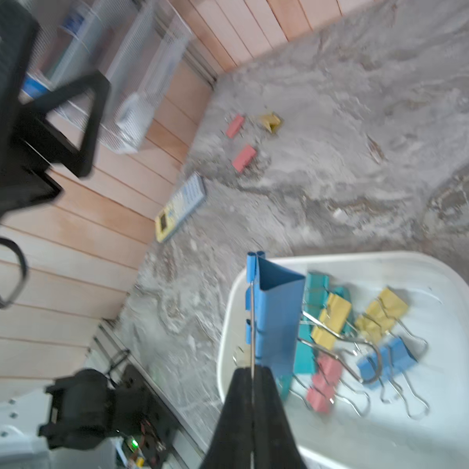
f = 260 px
Using clock directions with 12 straight ahead, is the yellow clip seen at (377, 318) nearer 9 o'clock or 3 o'clock for someone in front of the camera facing it?
(a) 9 o'clock (b) 3 o'clock
a
After spinning the image a full circle, would the yellow clip lie left or right of centre?
(a) left (b) right
b
